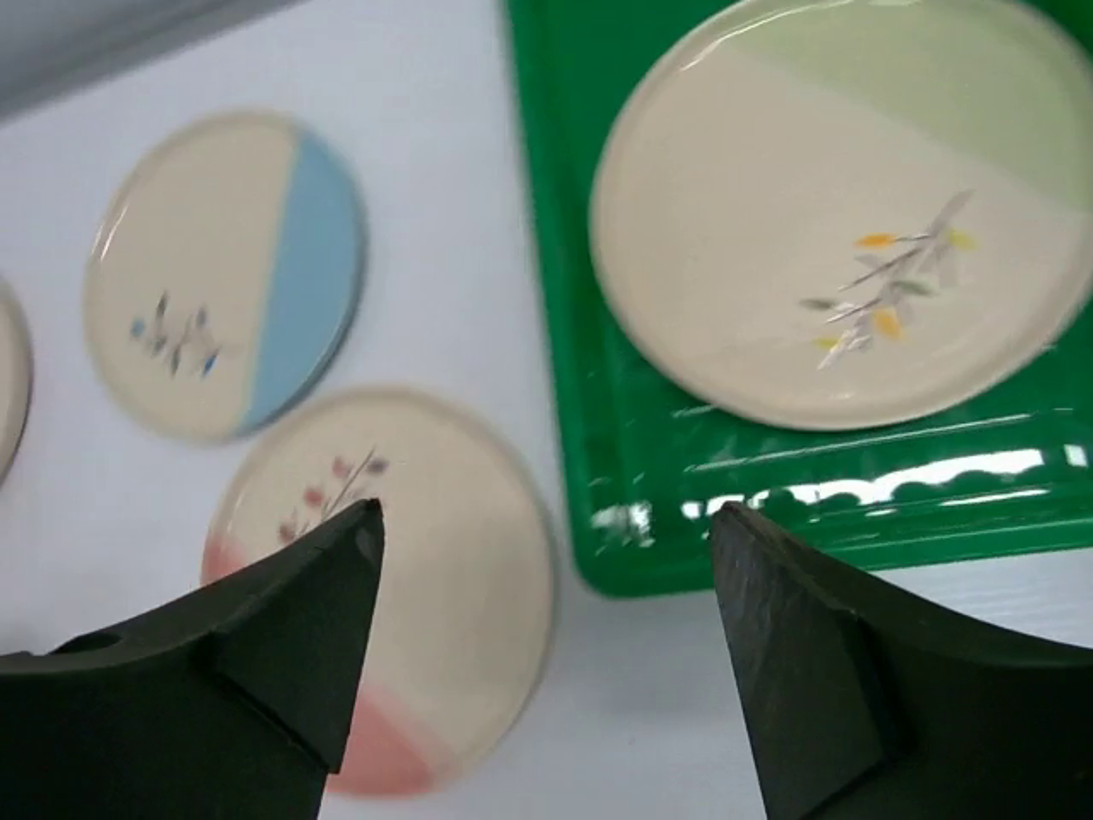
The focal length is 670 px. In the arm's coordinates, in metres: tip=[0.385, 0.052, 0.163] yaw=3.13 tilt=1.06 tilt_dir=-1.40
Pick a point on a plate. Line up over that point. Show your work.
Plate: pixel (461, 624)
Where the gripper would land: (669, 524)
Error right in the image ≈ -0.104 m
Error up in the image ≈ -0.047 m
Image right, in the arm's axes = (cos(yaw), sin(yaw)) = (cos(3.13), sin(3.13)) = (-1.000, 0.012)
Image up, in the arm's axes = (-sin(yaw), cos(yaw)) = (-0.012, -1.000)
Move = error right × image right + error up × image up = -0.104 × (-1.000, 0.012) + (-0.047) × (-0.012, -1.000) = (0.105, 0.046) m
New position = tip + move = (0.385, 0.052) + (0.105, 0.046) = (0.490, 0.098) m
Distance to move = √(0.105² + 0.046²) = 0.115 m
Lined up to begin with (within 0.02 m)? 0.115 ≥ 0.02, so no
